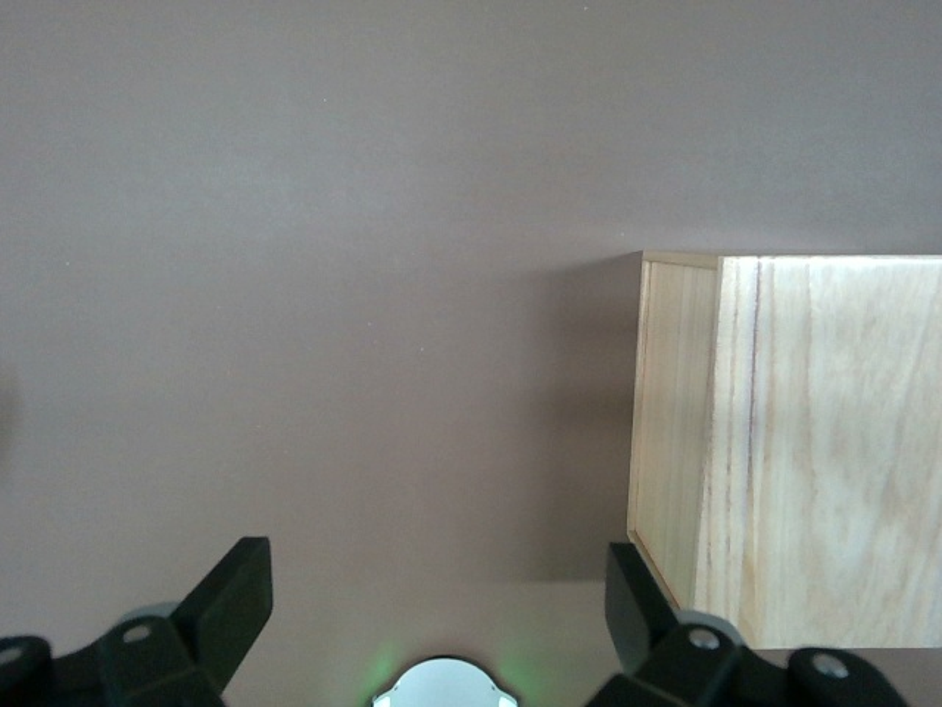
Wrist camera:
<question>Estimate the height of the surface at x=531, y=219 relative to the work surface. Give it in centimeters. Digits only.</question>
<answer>0.0</answer>
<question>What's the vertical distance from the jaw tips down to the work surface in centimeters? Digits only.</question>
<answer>49.8</answer>
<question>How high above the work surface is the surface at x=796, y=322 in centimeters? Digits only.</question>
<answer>21.0</answer>
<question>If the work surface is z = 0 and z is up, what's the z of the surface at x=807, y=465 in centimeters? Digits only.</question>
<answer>21.0</answer>
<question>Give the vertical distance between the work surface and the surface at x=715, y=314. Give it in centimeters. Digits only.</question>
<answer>20.4</answer>
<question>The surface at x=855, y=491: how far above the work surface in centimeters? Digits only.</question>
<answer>21.0</answer>
